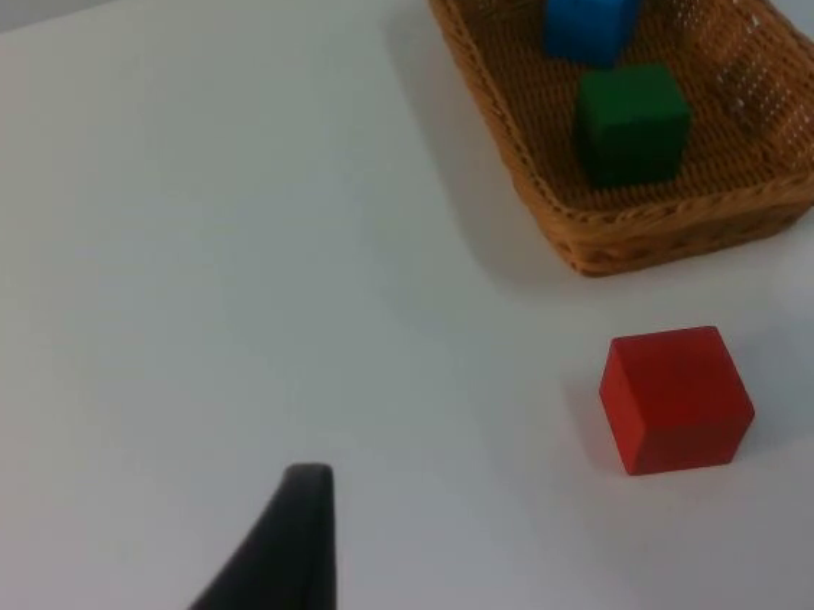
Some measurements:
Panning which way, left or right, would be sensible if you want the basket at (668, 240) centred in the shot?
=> right
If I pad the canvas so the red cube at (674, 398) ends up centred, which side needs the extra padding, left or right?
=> right
